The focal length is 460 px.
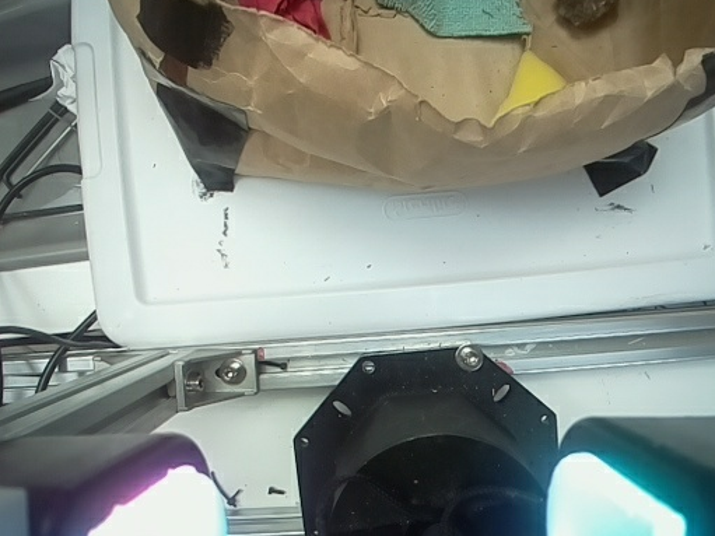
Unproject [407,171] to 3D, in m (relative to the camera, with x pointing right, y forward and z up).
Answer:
(0.021, 0.193, 0.040)

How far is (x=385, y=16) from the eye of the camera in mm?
286

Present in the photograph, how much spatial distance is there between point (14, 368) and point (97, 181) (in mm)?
172

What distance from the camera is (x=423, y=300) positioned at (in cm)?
29.5

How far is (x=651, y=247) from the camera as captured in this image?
0.286m

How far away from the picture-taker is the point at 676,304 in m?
0.285

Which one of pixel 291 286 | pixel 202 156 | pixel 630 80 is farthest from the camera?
pixel 291 286

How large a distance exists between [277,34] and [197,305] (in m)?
0.197

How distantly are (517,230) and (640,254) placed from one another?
0.267 ft

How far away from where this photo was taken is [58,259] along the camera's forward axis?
0.359m

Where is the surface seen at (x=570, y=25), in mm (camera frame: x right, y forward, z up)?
(130, 279, 149)

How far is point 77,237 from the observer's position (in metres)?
0.359

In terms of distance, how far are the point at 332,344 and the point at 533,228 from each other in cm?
14.9

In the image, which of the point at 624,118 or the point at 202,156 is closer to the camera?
the point at 624,118

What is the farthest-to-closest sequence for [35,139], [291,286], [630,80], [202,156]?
[35,139] → [291,286] → [202,156] → [630,80]

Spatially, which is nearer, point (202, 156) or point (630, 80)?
point (630, 80)

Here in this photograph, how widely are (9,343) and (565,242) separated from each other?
0.421 metres

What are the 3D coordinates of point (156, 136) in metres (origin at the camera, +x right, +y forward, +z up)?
(-0.135, 0.312, 0.088)

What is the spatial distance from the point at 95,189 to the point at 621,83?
312mm

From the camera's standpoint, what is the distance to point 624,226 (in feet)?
0.943

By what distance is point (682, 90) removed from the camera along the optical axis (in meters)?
0.160

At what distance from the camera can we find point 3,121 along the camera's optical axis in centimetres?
37.1

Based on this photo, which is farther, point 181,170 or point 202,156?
point 181,170
